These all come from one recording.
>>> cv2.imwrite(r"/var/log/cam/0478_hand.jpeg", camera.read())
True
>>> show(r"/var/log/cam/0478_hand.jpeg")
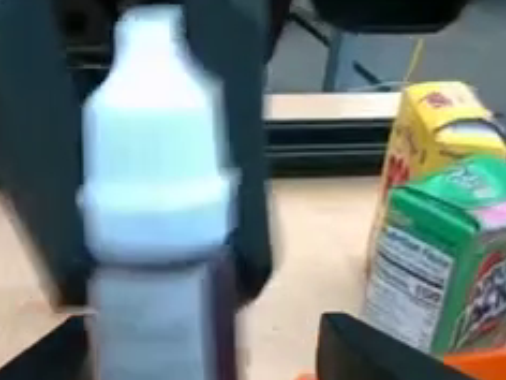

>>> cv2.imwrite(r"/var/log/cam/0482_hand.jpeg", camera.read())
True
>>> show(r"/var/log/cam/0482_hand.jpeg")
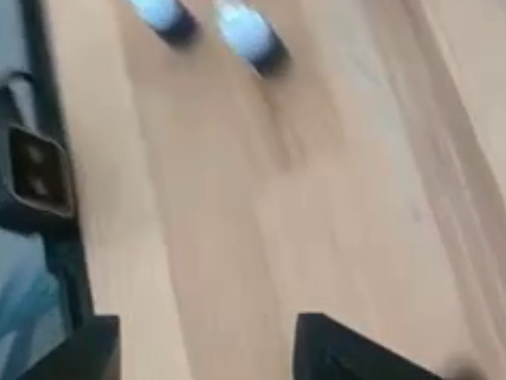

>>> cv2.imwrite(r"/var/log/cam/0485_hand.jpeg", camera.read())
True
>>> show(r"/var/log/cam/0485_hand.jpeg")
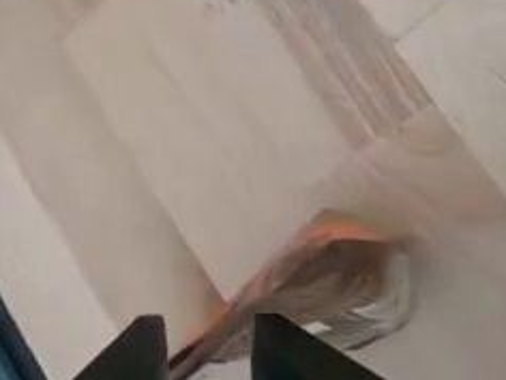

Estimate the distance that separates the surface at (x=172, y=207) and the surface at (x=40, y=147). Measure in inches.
Around 2.5 inches, point to point.

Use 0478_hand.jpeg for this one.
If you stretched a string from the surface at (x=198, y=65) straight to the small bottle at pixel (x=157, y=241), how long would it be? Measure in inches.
They're about 1.1 inches apart.

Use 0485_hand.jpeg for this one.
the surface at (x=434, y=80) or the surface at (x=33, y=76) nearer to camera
The surface at (x=434, y=80) sits closer.

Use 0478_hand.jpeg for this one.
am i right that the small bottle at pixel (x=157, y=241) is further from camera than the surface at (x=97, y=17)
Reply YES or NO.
NO

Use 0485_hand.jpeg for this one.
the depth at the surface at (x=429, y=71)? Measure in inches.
It's roughly 8.4 inches from the lens.

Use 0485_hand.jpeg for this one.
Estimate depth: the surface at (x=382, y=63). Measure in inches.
Depth: 8.6 inches.

